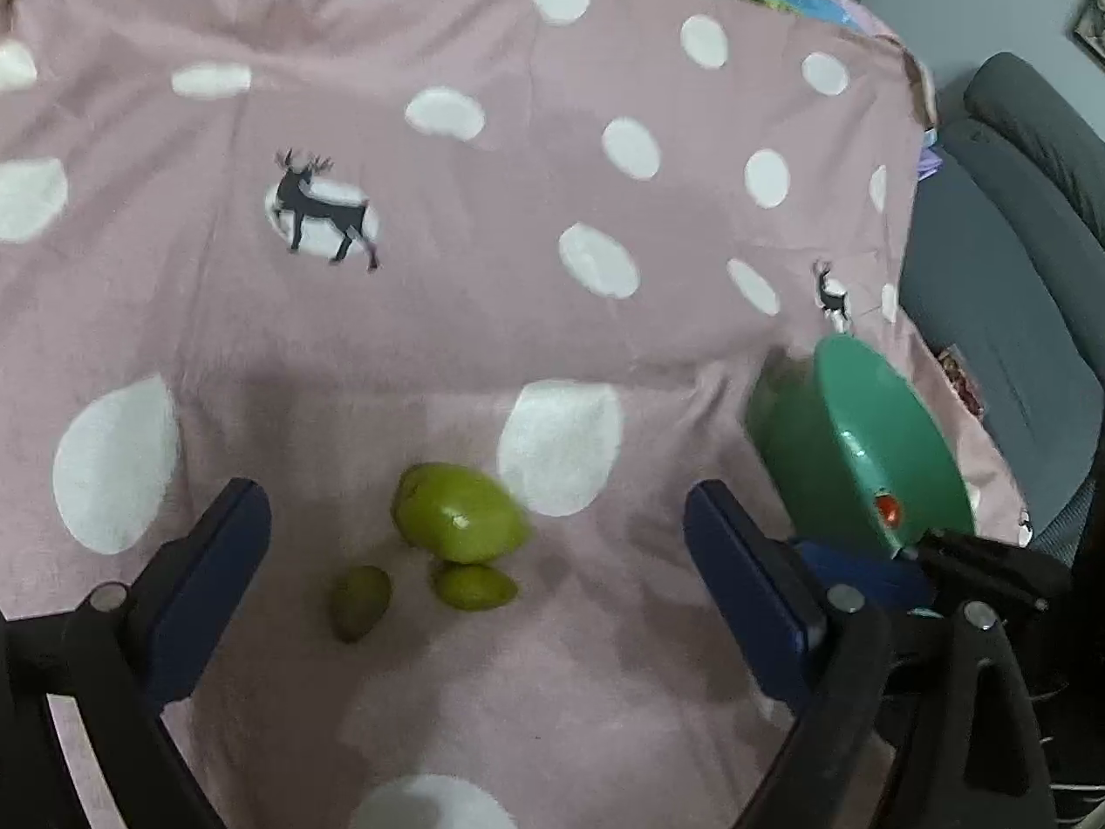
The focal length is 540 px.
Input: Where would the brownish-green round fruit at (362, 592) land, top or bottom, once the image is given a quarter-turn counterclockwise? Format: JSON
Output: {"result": "bottom"}
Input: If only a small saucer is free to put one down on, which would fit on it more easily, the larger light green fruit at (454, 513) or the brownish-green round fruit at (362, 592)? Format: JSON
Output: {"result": "the brownish-green round fruit"}
